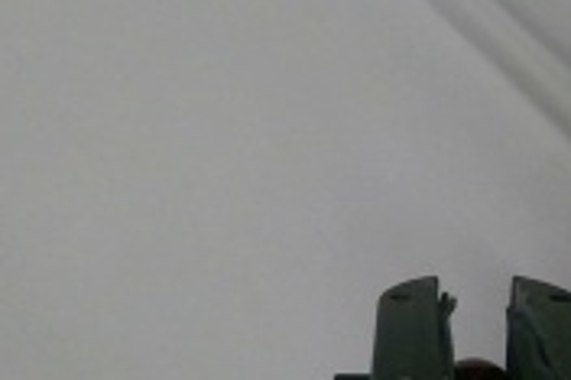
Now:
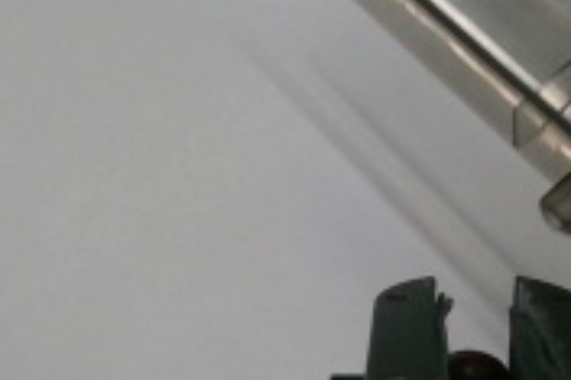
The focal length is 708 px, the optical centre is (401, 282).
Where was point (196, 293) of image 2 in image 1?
[277, 208]
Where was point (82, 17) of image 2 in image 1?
out of view
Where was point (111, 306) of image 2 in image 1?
[173, 222]
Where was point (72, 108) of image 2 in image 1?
out of view
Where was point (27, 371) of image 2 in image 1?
[70, 298]
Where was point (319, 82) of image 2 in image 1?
out of view
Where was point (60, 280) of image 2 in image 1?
[112, 191]
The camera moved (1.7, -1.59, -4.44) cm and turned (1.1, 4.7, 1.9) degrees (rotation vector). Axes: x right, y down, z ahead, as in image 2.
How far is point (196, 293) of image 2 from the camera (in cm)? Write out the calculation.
Same point in image 1: (277, 208)
Lens distortion: small
With the camera's turn undone = (277, 208) rotated by (-1.1, -4.7, -1.9) degrees = (214, 226)
Disparity in y = 226 − 293 = -67 px
Pixels from centre = 226 − 282 = -56 px
Depth = (focal length × move down − pixels from centre × move ahead) ÷ disparity = (708 × (-1.59) − (-56) × (-4.44)) ÷ (-67) = (-1125.72 − 248.64) ÷ (-67) = -1374.36 ÷ (-67) = 20.5 cm
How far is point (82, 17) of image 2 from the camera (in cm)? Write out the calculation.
Same point in image 1: out of view, so can't triangulate
Depth ≈ 24.5 cm
